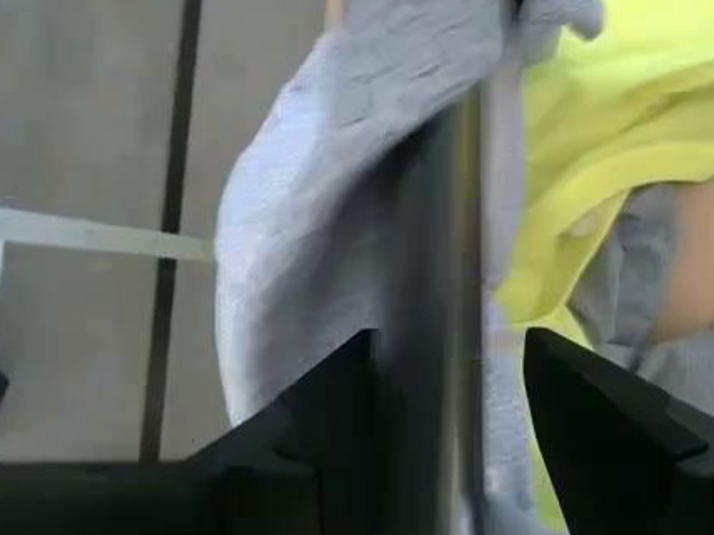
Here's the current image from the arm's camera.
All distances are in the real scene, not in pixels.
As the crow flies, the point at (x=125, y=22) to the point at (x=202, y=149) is 0.56 m.
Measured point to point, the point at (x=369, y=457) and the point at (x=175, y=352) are 1.61 m apart.
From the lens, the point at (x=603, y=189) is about 0.33 m away.
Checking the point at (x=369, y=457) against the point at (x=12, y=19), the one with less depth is the point at (x=369, y=457).
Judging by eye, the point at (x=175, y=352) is 1.59 m from the camera.
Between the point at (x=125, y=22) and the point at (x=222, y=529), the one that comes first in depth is the point at (x=222, y=529).
